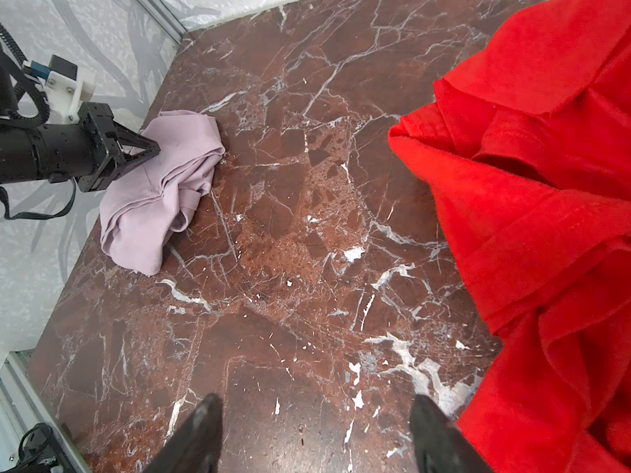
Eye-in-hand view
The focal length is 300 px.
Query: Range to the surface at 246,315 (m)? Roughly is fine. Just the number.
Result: 0.34
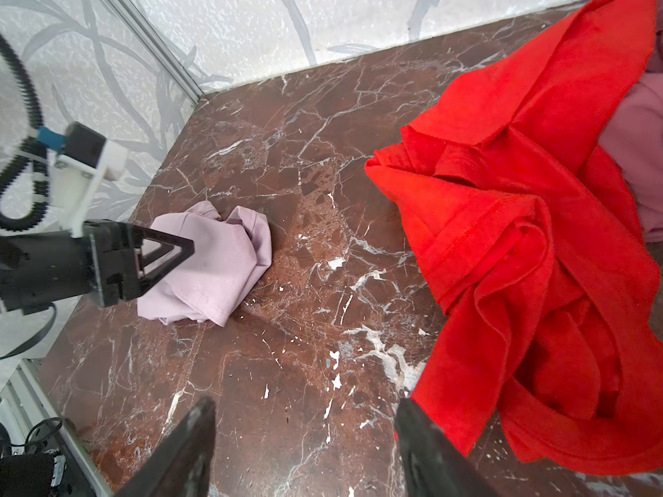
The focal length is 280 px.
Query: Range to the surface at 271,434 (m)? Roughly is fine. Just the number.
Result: 0.28
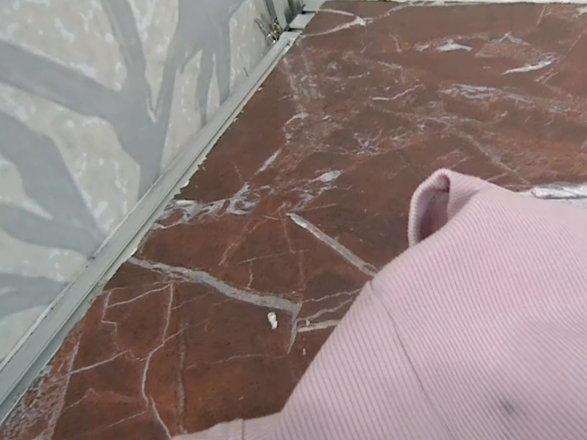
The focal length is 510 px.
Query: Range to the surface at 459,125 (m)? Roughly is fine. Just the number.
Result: 0.29
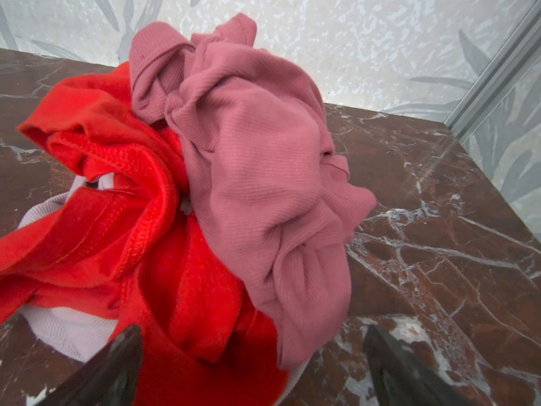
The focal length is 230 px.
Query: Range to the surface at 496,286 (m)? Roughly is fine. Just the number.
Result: 0.22
